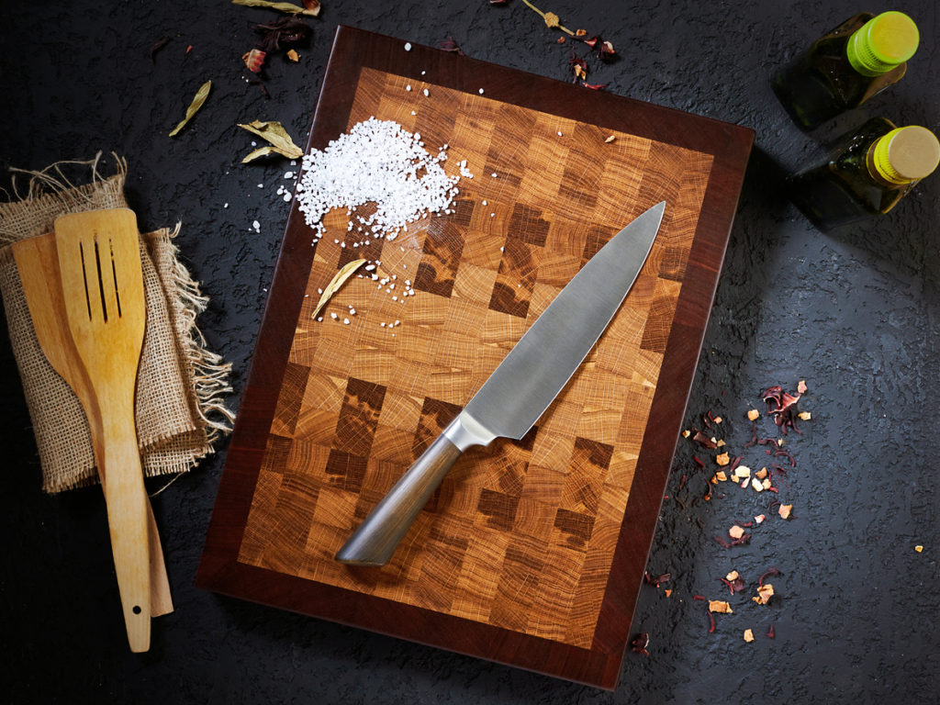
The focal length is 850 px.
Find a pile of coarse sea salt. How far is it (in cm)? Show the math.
Pixel: (375, 181)
Edges: (298, 188), (471, 174)
Apparent size = √((471 - 298)² + (188 - 174)²) = 174 px
True size ≈ 11.6 cm
Depth = focal length × true size / apparent size = 850 × 11.6 / 174 = 56.7 cm
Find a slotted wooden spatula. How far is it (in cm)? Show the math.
Pixel: (111, 382)
Edges: (92, 212), (141, 649)
Apparent size = √((141 - 92)² + (649 - 212)²) = 440 px
True size ≈ 29.5 cm
Depth = focal length × true size / apparent size = 850 × 29.5 / 440 = 57.0 cm
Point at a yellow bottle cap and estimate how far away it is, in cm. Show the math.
Pixel: (883, 43)
Edges: (851, 63), (914, 24)
Apparent size = √((914 - 851)² + (63 - 24)²) = 74 px
True size ≈ 4.5 cm
Depth = focal length × true size / apparent size = 850 × 4.5 / 74 = 51.7 cm
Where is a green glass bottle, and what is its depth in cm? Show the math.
Pixel: (846, 66)
Edges: (784, 106), (915, 25)
Apparent size = √((915 - 784)² + (106 - 25)²) = 154 px
True size ≈ 10.2 cm
Depth = focal length × true size / apparent size = 850 × 10.2 / 154 = 56.3 cm
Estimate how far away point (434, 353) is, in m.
0.56
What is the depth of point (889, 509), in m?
0.61
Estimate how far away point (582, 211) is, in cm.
56.2
